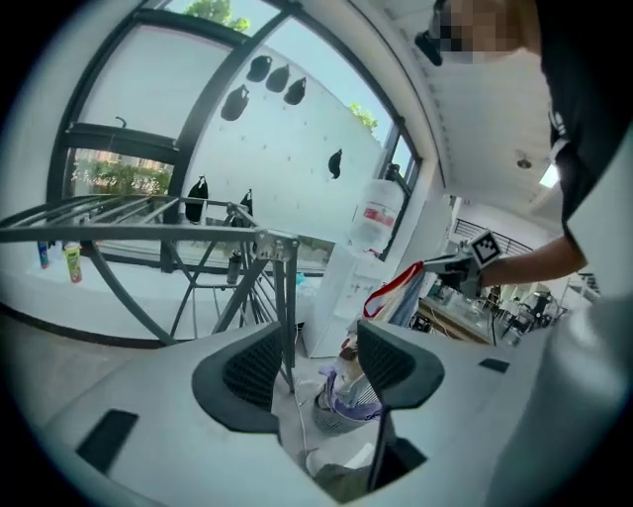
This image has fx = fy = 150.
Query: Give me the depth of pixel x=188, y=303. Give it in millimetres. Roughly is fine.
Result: It's about 586 mm away.
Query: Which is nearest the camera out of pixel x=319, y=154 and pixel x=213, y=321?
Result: Pixel x=213, y=321 is nearer the lens.
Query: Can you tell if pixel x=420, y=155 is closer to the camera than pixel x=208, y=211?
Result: No.
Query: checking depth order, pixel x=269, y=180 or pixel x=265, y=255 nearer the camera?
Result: That would be pixel x=265, y=255.
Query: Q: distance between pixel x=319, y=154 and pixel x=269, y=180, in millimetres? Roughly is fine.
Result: Estimated: 481 mm.
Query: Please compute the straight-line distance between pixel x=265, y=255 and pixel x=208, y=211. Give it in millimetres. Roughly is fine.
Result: Just about 843 mm.
